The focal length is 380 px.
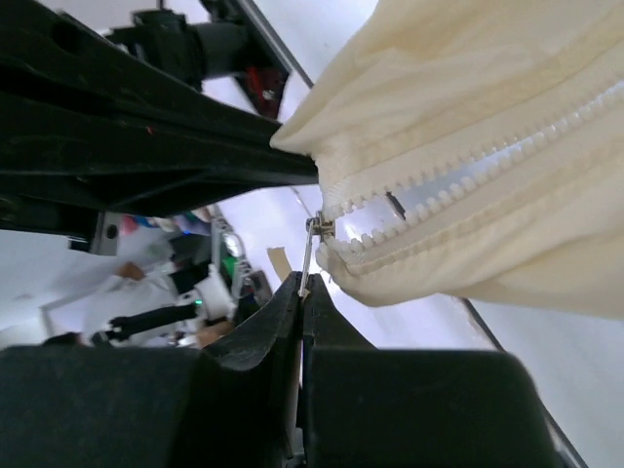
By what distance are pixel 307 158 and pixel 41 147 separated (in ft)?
0.248

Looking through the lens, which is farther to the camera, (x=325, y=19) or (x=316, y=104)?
(x=325, y=19)

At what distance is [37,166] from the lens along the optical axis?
0.323 ft

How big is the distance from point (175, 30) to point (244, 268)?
1.687 feet

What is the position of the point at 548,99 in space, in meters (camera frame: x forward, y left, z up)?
(0.125, -0.075, 0.043)

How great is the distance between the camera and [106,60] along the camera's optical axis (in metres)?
0.106

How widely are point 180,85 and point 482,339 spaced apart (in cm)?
28.7

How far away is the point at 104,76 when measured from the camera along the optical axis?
10.6cm

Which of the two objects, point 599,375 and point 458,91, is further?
point 599,375

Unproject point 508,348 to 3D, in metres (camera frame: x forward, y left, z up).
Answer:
(0.288, -0.142, -0.089)

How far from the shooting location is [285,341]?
81 millimetres

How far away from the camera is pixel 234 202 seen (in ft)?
2.508

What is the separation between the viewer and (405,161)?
117 mm

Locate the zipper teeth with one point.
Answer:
[472,182]

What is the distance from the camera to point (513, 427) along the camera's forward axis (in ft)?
0.097

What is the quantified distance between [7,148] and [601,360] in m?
0.297

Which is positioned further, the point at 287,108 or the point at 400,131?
the point at 287,108

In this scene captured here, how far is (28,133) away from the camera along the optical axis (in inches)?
3.82
